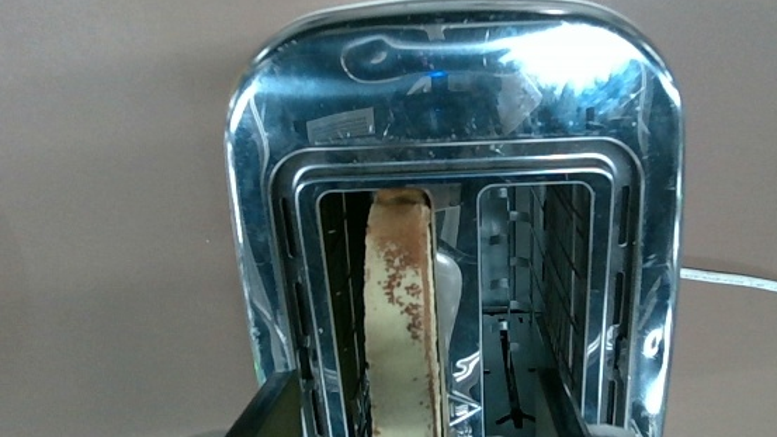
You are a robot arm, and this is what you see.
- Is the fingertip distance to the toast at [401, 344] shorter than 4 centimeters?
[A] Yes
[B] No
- [A] Yes
